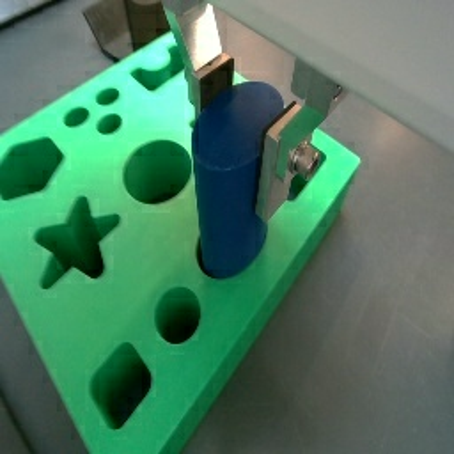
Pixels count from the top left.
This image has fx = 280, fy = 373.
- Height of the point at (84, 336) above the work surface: 2.0 in
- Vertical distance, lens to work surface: 7.8 in
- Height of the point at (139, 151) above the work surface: 1.9 in
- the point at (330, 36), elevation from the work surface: 6.5 in
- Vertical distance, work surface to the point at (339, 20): 6.6 in
